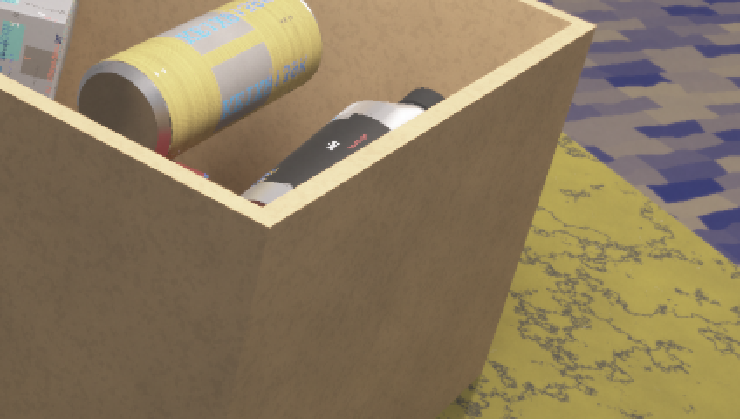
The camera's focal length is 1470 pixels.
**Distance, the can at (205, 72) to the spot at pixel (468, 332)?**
About 8.4 inches.

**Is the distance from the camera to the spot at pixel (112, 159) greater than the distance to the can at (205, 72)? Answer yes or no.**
No.

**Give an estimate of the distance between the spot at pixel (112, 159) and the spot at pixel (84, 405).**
About 4.3 inches.

